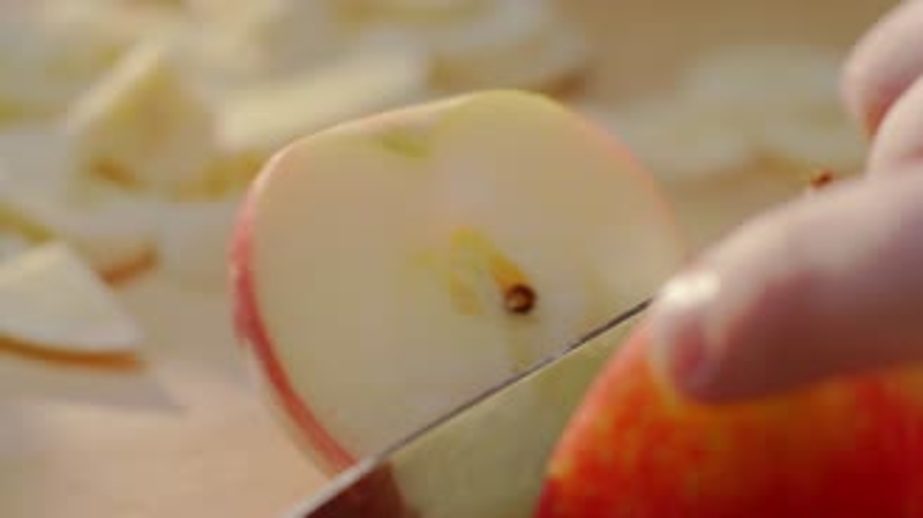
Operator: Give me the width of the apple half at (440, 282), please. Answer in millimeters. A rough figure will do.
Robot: 63
